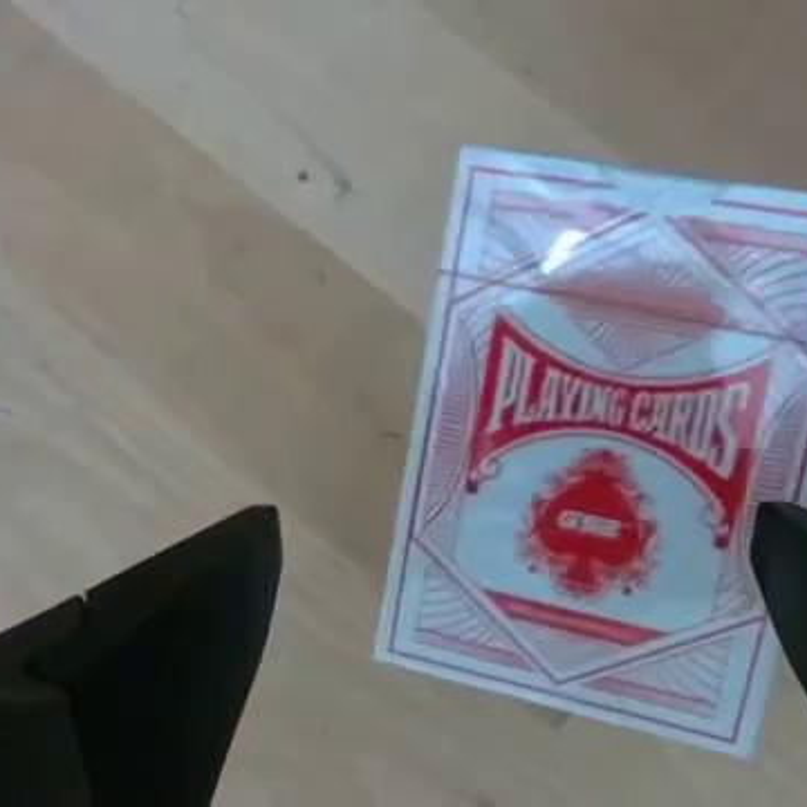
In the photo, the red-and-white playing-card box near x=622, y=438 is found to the right of the gripper.
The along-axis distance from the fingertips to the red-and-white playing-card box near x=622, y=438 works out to 0.9 cm.
